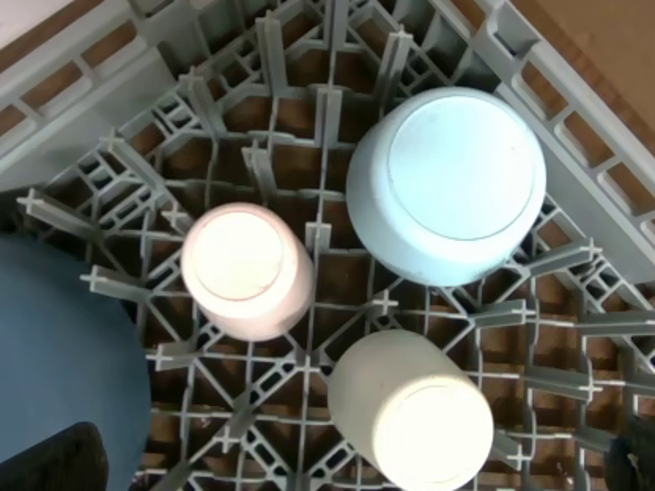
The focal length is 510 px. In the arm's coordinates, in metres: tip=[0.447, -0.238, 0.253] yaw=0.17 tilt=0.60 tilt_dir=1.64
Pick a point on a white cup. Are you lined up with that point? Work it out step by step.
White cup: pixel (410, 413)
Going straight down, the gripper lands at: (325, 394)
Error right in the picture ~ 0.036 m
Error up in the picture ~ -0.002 m
Picture right, in the arm's axes = (cos(yaw), sin(yaw)) = (cos(0.17), sin(0.17)) = (0.986, 0.169)
Picture up, in the arm's axes = (-sin(yaw), cos(yaw)) = (-0.169, 0.986)
Move = error right * picture right + error up * picture up = 0.036 * (0.986, 0.169) + (-0.002) * (-0.169, 0.986) = (0.036, 0.004) m
New position = tip + move = (0.447, -0.238) + (0.036, 0.004) = (0.483, -0.234) m
Length of the move = sqrt(0.036**2 + 0.004**2) = 0.036 m
Lined up (within 0.02 m)? 0.036 >= 0.02, so no
